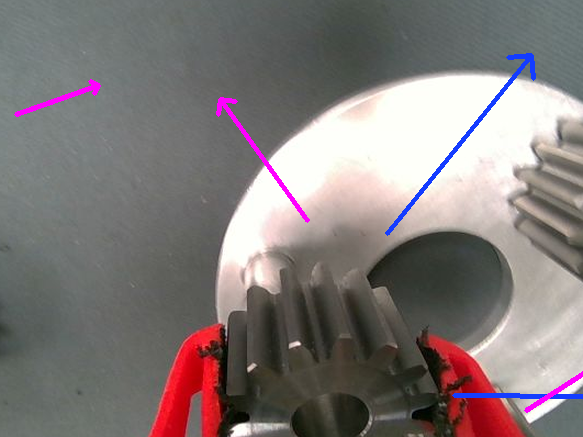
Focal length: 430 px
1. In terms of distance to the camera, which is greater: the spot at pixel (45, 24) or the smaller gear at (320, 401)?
The spot at pixel (45, 24).
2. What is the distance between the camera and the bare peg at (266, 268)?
About 12.1 centimetres.
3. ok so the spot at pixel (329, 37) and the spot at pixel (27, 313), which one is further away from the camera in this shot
The spot at pixel (27, 313).
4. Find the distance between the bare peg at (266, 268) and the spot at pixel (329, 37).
About 6.5 centimetres.
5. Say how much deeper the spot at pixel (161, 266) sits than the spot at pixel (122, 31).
About 2.4 centimetres.
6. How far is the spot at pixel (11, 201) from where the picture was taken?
About 12.6 centimetres.
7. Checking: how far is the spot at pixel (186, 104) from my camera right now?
About 12.0 centimetres.
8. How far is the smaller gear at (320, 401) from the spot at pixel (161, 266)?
About 7.5 centimetres.
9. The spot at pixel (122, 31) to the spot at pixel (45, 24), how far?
About 2.0 centimetres.
